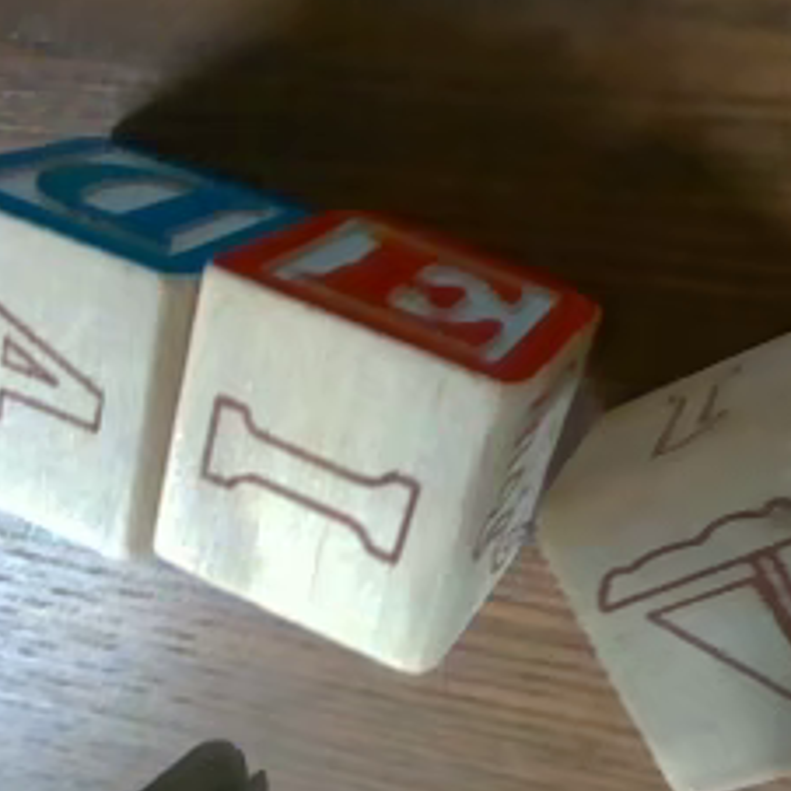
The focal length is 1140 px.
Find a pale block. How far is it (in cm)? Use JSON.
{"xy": [383, 372], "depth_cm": 9.5}
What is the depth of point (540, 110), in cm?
11.5
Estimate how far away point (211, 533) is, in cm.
10.5
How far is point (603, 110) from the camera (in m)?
0.113
